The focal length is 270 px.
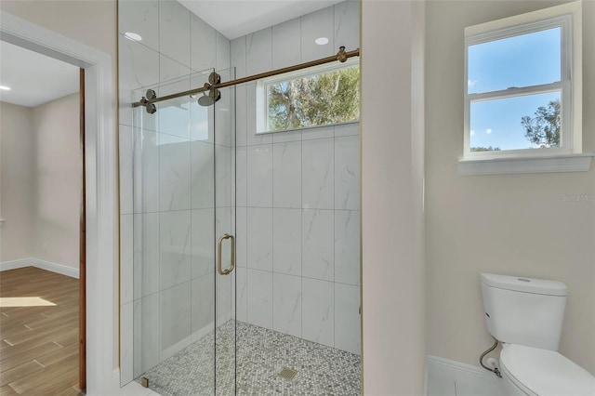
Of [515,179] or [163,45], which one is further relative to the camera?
[163,45]

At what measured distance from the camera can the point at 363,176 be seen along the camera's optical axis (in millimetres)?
1009

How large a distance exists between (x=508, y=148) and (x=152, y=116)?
2.39 meters

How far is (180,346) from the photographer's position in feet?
5.56

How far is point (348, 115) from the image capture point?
2.23 metres

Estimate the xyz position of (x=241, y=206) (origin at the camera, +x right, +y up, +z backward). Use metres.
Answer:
(-0.54, -0.09, -2.60)

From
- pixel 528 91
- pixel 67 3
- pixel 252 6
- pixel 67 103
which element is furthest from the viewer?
pixel 67 103

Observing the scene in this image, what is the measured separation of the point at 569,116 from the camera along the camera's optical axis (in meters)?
1.65

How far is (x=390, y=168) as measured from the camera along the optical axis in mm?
955

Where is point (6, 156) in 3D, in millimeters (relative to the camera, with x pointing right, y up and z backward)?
(-4693, 668, -4348)

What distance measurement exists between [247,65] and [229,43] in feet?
1.17

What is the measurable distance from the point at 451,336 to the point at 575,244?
0.95 meters

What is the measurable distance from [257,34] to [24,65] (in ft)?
9.57

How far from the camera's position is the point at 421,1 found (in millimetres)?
1581

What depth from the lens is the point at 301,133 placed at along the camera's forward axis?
2340 millimetres

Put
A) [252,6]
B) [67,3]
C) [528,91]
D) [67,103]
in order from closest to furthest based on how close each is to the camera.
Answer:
1. [67,3]
2. [528,91]
3. [252,6]
4. [67,103]

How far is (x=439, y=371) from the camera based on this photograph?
192 cm

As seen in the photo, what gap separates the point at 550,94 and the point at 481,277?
1246mm

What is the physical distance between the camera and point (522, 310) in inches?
62.3

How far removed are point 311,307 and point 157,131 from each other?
1.83m

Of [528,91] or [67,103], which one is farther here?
[67,103]

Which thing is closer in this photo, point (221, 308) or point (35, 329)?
point (221, 308)

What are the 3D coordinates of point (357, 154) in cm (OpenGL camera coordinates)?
(47, 34, -212)
